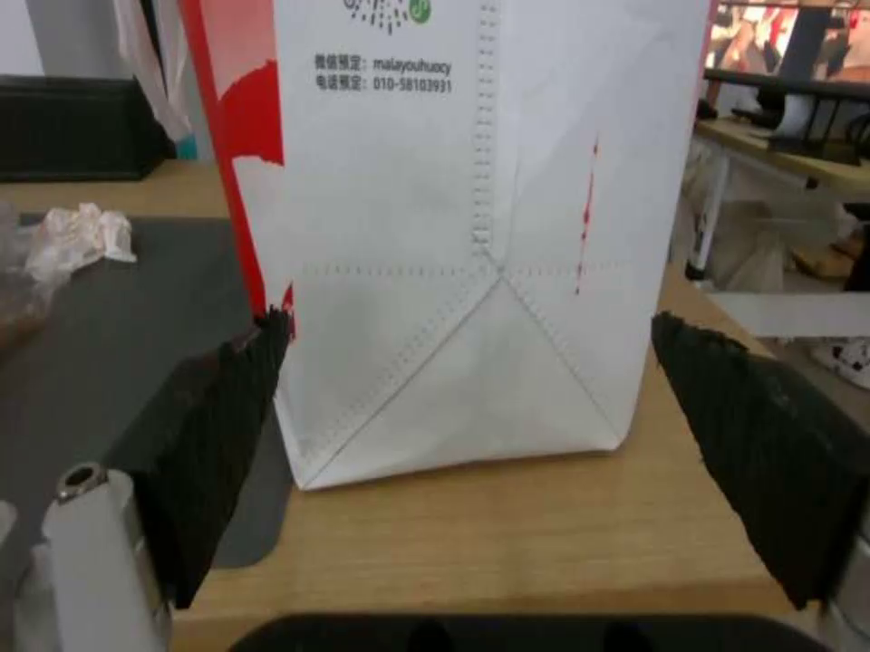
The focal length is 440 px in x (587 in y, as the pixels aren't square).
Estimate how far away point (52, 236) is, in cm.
43.1
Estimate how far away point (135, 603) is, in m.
0.058
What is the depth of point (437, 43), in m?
0.184
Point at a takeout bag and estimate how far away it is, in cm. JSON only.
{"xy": [453, 273], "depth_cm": 21.1}
